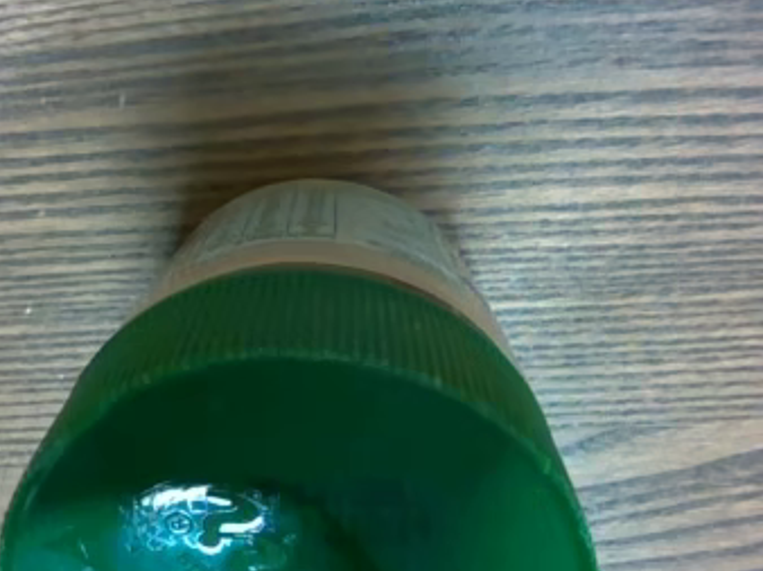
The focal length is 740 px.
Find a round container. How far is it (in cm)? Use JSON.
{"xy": [299, 567], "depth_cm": 7.4}
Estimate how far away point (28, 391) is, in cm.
16.5
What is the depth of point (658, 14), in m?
0.131
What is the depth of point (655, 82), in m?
0.135
